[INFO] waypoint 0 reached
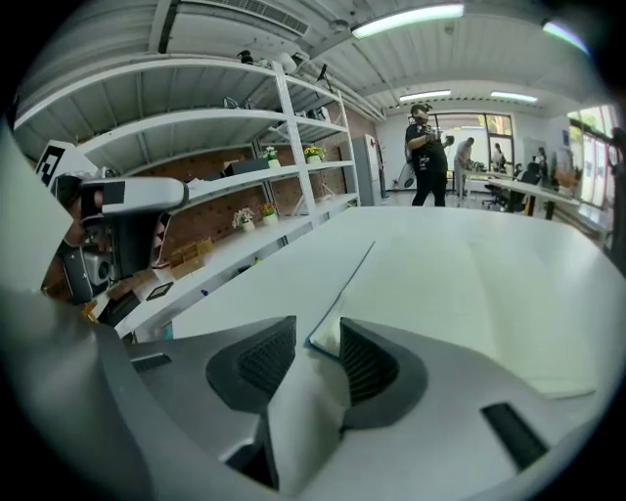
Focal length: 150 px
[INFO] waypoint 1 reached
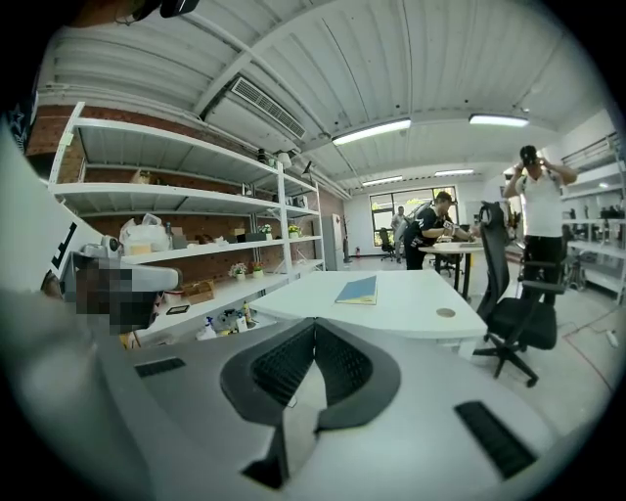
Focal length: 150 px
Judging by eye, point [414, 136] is 2193 millimeters from the camera.
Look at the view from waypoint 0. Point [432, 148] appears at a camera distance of 1190 millimeters.
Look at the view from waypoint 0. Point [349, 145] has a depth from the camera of 1619 millimeters.
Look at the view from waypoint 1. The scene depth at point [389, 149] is 2770 millimeters.
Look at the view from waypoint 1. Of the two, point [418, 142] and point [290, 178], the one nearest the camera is point [290, 178].
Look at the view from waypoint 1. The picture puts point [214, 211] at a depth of 1478 millimeters.
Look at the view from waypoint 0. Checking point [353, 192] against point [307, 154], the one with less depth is point [307, 154].
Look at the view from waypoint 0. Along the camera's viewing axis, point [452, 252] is 177 millimeters out.
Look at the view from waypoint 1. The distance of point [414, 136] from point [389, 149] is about 643 millimeters.
